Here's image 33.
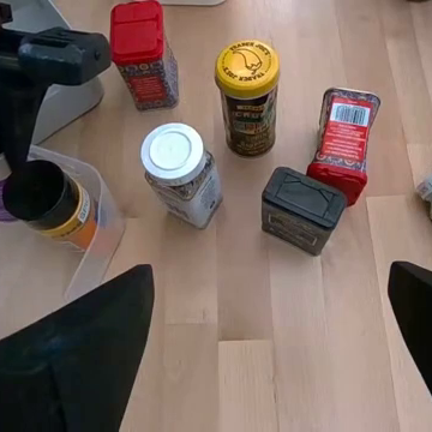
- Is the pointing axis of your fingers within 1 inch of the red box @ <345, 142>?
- No.
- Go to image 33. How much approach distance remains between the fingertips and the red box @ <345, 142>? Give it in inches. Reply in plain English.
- Approximately 8.5 inches.
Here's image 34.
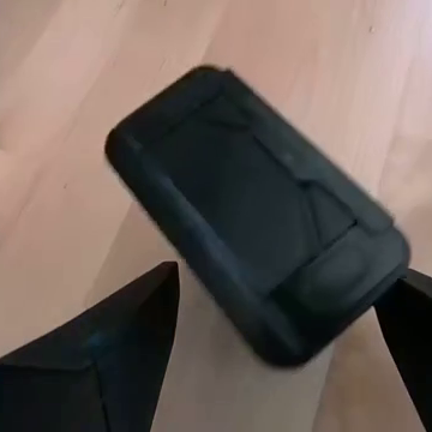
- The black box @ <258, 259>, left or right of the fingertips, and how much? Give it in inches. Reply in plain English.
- Looks like 0.2 inches left.
